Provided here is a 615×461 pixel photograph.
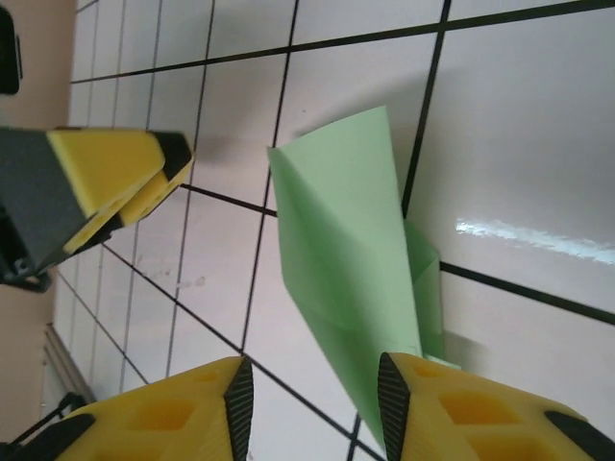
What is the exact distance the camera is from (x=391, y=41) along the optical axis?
180 mm

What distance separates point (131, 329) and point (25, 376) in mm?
433

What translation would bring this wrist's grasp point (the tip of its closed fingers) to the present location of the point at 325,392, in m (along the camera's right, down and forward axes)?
(0.008, 0.052, 0.115)

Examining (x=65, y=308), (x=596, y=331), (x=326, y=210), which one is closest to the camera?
(x=596, y=331)

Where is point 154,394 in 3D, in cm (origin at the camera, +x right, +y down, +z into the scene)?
(-2.9, 3.0, 7.1)

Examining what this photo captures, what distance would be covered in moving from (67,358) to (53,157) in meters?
0.554

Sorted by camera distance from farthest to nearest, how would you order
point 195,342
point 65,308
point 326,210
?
1. point 65,308
2. point 195,342
3. point 326,210

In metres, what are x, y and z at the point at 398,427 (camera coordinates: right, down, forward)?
(0.019, 0.040, 0.078)

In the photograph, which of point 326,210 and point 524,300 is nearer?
point 524,300

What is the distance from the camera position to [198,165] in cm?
30.5

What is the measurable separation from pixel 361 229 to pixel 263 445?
165mm

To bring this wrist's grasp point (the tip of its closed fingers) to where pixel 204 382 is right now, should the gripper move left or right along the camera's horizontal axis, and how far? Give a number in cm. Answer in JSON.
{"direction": "left", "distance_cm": 2.2}

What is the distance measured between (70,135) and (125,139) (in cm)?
2.0

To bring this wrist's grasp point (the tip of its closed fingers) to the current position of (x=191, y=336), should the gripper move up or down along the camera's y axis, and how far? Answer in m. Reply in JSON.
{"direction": "down", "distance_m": 0.050}

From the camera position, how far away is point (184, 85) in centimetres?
32.2

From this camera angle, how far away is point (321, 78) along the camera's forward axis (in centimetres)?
21.1

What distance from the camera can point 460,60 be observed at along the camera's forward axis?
156 mm

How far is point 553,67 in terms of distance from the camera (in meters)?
0.133

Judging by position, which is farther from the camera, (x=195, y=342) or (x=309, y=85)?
(x=195, y=342)

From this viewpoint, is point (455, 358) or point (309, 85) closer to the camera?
point (455, 358)

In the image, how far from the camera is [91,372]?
0.498m

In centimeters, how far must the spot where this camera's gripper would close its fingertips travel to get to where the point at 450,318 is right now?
8.8

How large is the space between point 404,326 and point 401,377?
9.0 cm

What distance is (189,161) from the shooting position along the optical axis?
0.665 ft

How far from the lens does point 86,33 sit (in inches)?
20.37

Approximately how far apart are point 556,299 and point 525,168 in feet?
0.158

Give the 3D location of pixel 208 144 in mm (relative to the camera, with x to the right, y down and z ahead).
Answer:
(-77, -70, 294)
